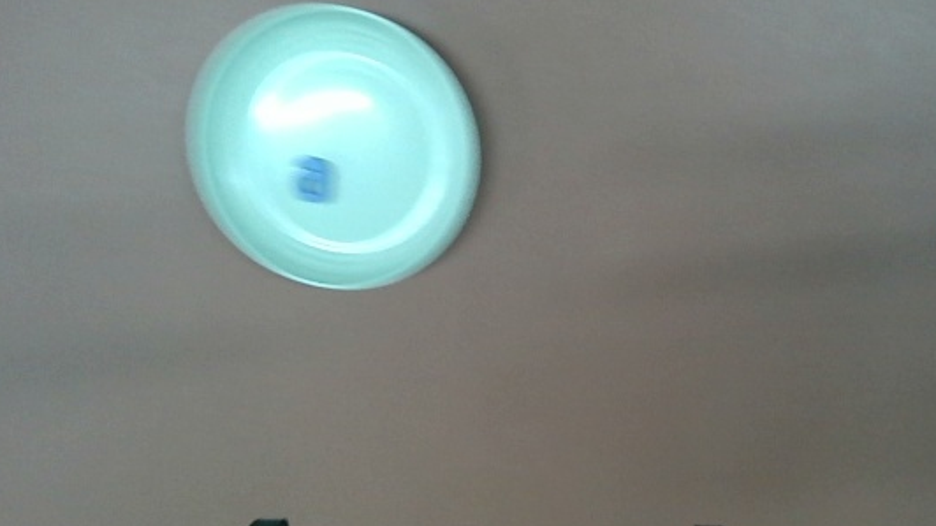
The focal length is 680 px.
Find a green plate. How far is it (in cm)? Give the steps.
Location: (331, 136)
Endpoints: (316, 284), (350, 10)
Span in pixels = sqrt((350 - 316)^2 + (284 - 10)^2) = 276 px
True span: about 19.8 cm
Distance = focal length * true span / span in pixels = 680 * 19.8 / 276 = 48.8 cm
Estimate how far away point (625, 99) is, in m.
0.504
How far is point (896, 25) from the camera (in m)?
0.492
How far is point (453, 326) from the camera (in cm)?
55.4
